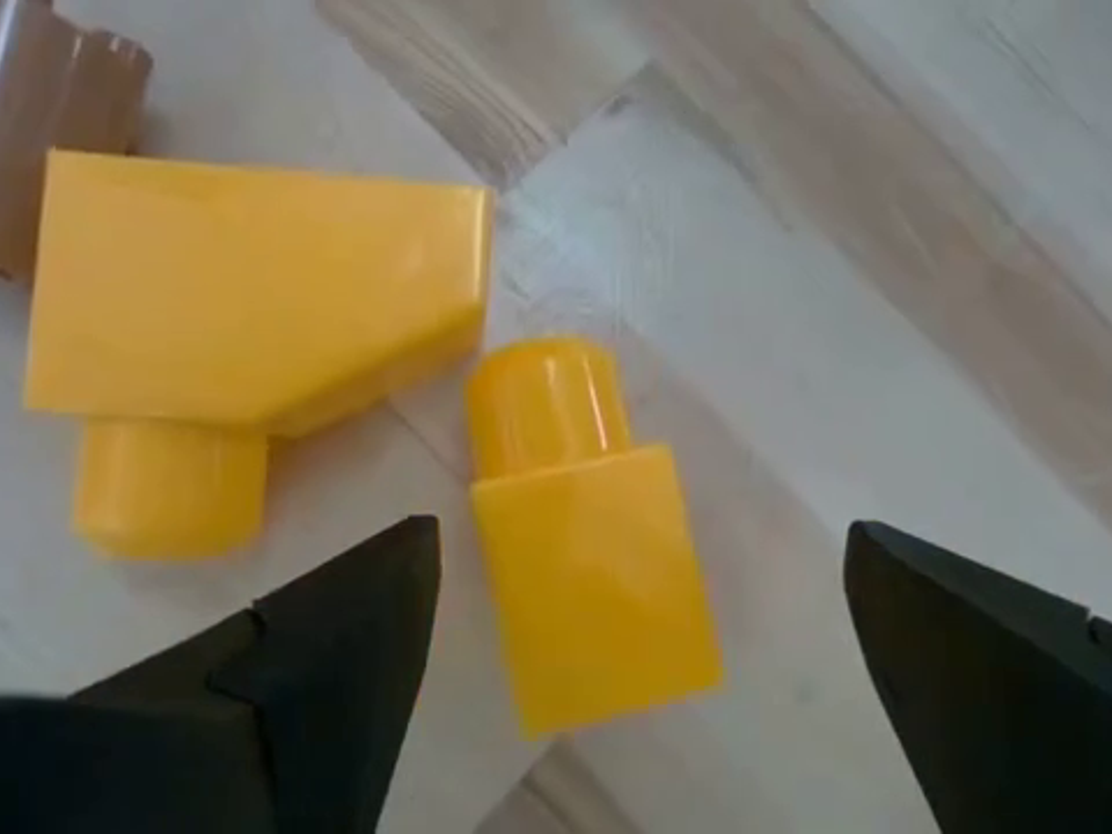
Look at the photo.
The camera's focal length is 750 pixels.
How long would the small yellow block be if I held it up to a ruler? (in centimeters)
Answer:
about 5.9 cm
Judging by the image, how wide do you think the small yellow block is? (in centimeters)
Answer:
about 3.1 cm
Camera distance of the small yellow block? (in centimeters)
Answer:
about 11.2 cm
